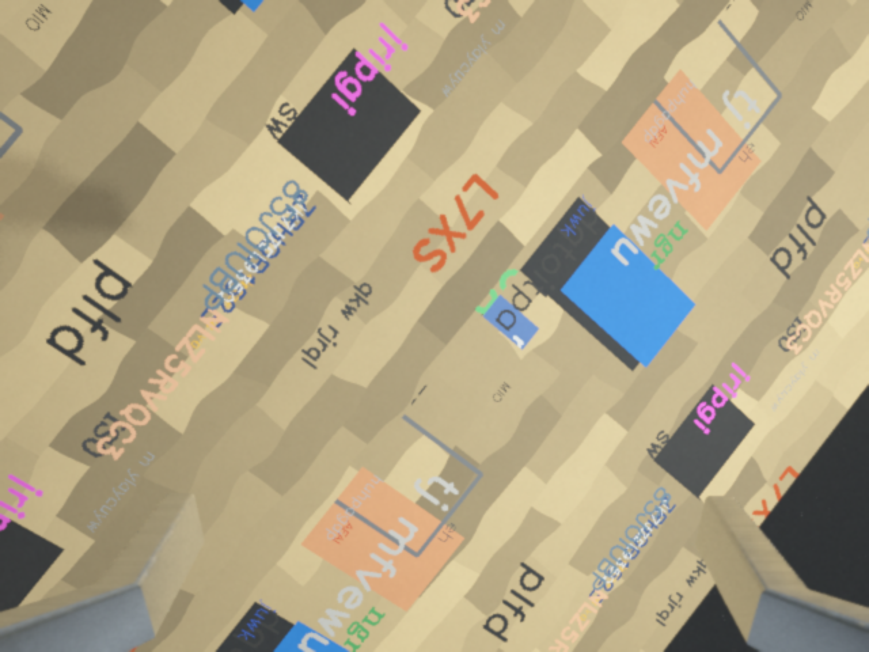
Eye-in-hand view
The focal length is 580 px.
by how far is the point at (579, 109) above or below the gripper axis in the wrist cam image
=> 5.7 centimetres up
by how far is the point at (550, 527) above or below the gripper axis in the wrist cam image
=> 13.8 centimetres down
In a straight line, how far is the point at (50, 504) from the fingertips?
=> 21.4 centimetres
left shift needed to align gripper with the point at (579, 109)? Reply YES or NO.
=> NO
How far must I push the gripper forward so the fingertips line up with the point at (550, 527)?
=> 14.8 centimetres
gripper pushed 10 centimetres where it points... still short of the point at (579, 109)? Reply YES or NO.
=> YES
